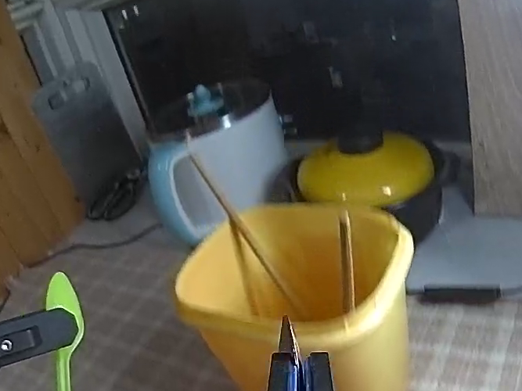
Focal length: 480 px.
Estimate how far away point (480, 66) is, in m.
0.433
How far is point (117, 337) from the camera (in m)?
0.497
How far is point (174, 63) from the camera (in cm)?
74.2
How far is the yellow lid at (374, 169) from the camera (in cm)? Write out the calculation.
True size ≈ 14.2 cm
Edge pixels: (296, 179), (432, 163)
Size in pixels = √((432 − 296)² + (179 − 163)²) = 137 px
Distance from the camera = focal length × true size ÷ size in pixels = 480 × 14.2 ÷ 137 = 49.8 cm
